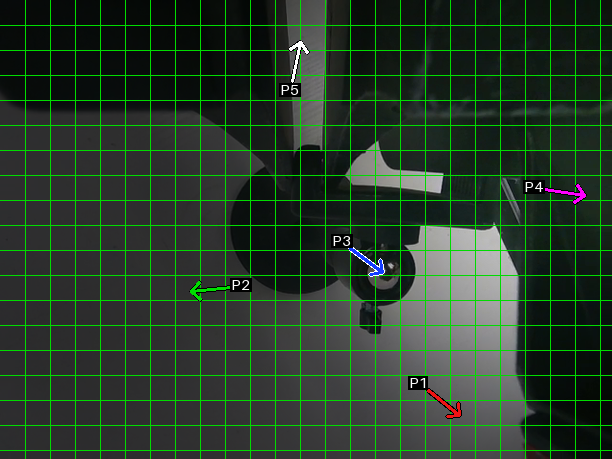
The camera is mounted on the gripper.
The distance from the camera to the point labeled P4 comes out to 0.07 meters.
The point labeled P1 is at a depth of 0.37 meters.
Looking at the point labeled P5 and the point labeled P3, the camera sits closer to the point labeled P3.
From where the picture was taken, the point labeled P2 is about 0.30 meters away.
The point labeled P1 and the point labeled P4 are 0.37 meters apart.
